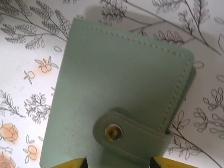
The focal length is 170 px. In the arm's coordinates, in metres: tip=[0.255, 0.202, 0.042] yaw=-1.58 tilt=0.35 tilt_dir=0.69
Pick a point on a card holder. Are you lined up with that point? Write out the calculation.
Card holder: at (120, 84)
Where the gripper would land: (121, 160)
Error right in the image ≈ 0.000 m
Error up in the image ≈ 0.044 m
Image right, in the arm's axes = (cos(yaw), sin(yaw)) = (cos(-1.58), sin(-1.58)) = (-0.009, -1.000)
Image up, in the arm's axes = (-sin(yaw), cos(yaw)) = (1.000, -0.009)
Move = error right × image right + error up × image up = 0.000 × (-0.009, -1.000) + 0.044 × (1.000, -0.009) = (0.044, 0.000) m
Target = tip + move = (0.255, 0.202) + (0.044, 0.000) = (0.299, 0.202) m
Distance to move = √(0.044² + 0.000²) = 0.044 m
Lined up (within 0.02 m)? 0.044 ≥ 0.02, so no
